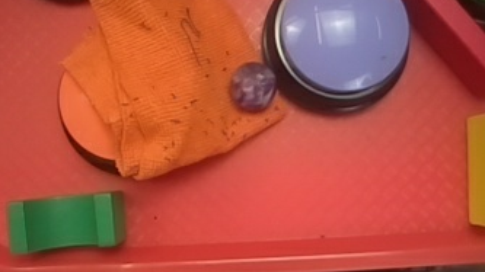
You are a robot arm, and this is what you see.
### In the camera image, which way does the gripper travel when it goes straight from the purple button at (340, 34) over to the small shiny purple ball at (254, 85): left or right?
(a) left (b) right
a

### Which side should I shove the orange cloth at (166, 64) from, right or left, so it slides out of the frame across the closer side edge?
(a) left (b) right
b

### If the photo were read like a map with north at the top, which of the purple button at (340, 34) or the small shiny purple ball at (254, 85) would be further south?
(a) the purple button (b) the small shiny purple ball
b

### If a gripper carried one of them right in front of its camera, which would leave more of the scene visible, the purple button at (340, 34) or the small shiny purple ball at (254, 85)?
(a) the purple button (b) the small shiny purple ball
b

